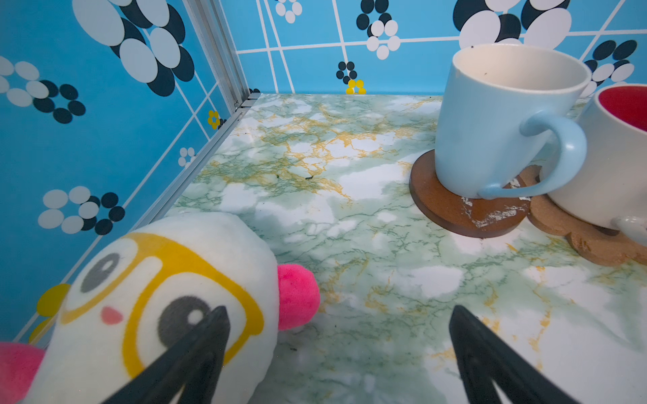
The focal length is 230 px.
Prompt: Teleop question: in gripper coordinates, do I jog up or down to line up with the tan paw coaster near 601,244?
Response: Down.

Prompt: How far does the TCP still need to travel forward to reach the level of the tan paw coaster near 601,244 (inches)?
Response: Approximately 3.4 in.

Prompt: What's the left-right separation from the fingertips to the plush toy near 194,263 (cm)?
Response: Left: 7.3 cm.

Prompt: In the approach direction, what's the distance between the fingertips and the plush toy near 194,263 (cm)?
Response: Approximately 2.6 cm.

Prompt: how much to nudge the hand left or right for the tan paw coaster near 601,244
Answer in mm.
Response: Right: 223 mm.

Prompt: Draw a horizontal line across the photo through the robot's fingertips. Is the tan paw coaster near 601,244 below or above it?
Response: Above.

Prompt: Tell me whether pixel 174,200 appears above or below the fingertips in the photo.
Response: Above.

